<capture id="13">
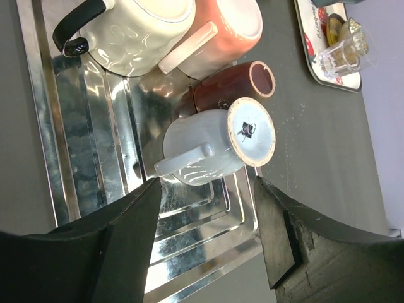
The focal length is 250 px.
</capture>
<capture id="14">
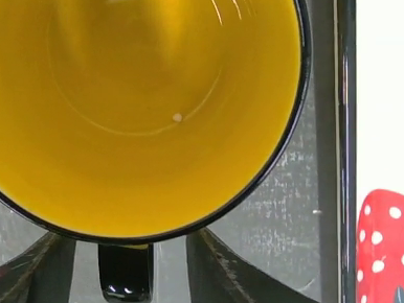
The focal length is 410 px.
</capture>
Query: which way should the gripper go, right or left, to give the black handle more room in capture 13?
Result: right
